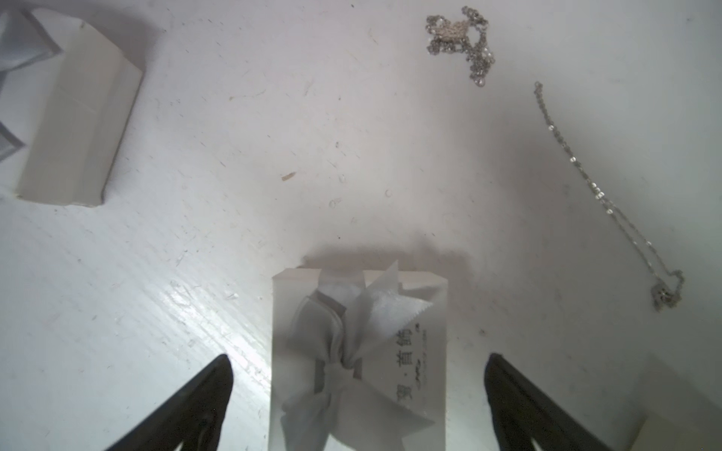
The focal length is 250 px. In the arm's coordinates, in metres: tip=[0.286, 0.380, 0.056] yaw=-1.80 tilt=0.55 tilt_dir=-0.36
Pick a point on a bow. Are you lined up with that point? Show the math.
Bow: pixel (317, 329)
Going straight down, the gripper lands at: (359, 360)
Gap right in the picture ~ -0.017 m
Gap up in the picture ~ 0.011 m
Picture right, in the arm's axes = (cos(yaw), sin(yaw)) = (cos(-1.80), sin(-1.80)) = (-0.227, -0.974)
Picture up, in the arm's axes = (-sin(yaw), cos(yaw)) = (0.974, -0.227)
Move = gap right * picture right + gap up * picture up = -0.017 * (-0.227, -0.974) + 0.011 * (0.974, -0.227) = (0.015, 0.014) m
Goal = tip + move = (0.286, 0.380) + (0.015, 0.014) = (0.301, 0.394) m
Distance to move = sqrt(0.015**2 + 0.014**2) = 0.021 m
Lined up (within 0.02 m)? 0.021 >= 0.02, so no
